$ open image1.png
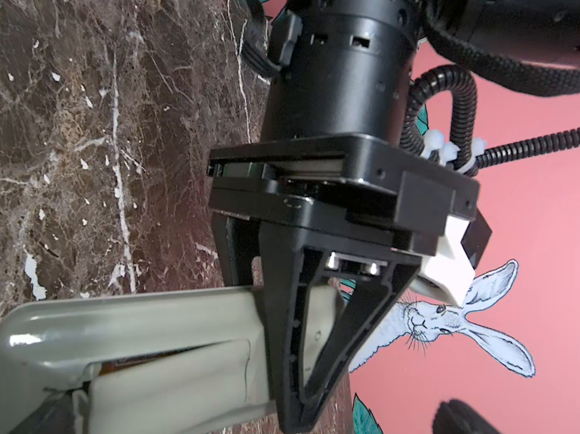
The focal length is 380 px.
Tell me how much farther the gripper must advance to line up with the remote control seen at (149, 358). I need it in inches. 1.0 inches
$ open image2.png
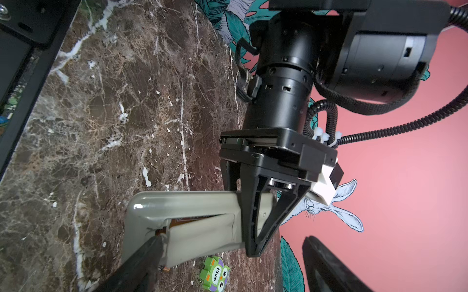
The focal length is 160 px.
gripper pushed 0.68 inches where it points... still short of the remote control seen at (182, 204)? Yes
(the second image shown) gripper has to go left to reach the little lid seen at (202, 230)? Yes
